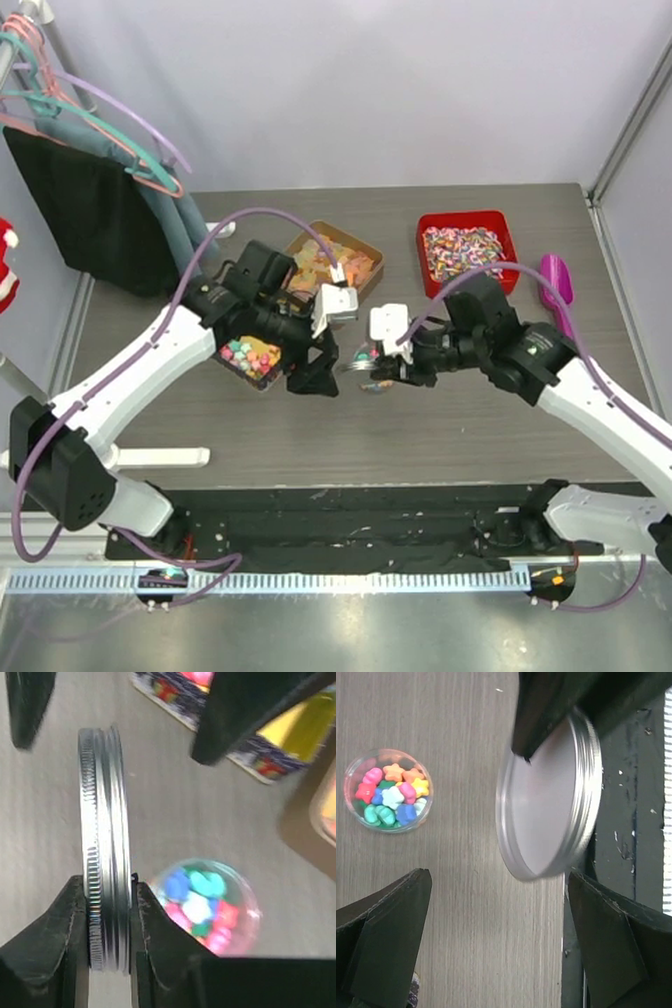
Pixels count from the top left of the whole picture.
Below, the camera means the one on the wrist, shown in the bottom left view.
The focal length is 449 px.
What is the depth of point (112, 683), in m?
0.397
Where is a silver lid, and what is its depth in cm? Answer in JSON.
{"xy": [104, 829], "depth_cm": 12.1}
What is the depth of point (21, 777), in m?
0.367
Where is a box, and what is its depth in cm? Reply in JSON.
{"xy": [164, 693], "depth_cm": 38.2}
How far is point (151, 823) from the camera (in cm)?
38.5
